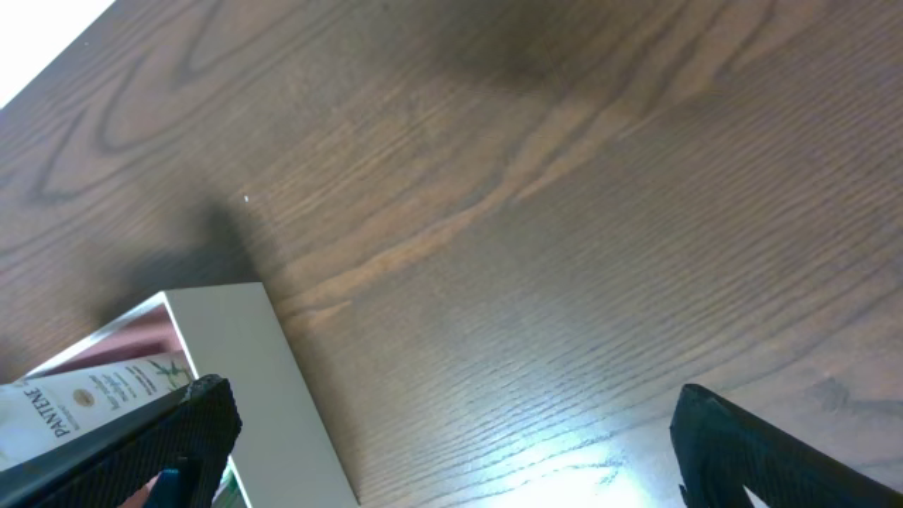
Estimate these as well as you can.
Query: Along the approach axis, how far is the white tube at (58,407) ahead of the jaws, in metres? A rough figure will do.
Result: About 0.11 metres, forward only.
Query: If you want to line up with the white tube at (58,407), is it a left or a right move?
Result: The white tube at (58,407)? left.
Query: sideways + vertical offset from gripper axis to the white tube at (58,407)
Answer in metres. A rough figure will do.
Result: The gripper should go 0.20 metres left and 0.10 metres down.
